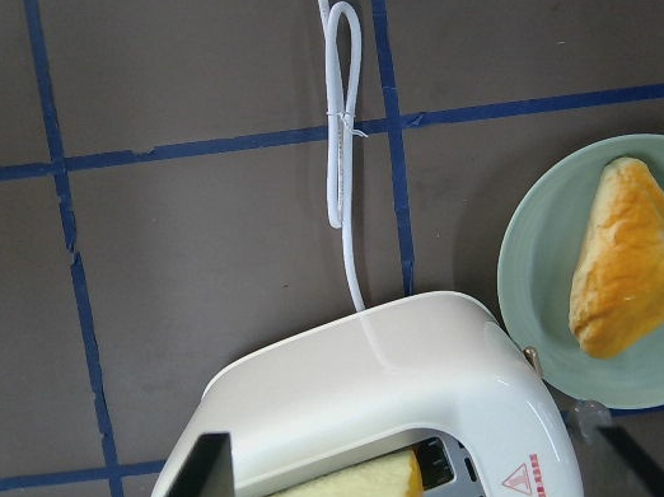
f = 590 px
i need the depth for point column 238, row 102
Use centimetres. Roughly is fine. roughly 43 centimetres
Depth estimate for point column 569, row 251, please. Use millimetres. roughly 428 millimetres
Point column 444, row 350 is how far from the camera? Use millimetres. roughly 322 millimetres
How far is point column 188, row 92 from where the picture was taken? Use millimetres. roughly 426 millimetres
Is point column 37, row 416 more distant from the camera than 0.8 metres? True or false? false
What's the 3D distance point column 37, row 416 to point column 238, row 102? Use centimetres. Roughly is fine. roughly 29 centimetres
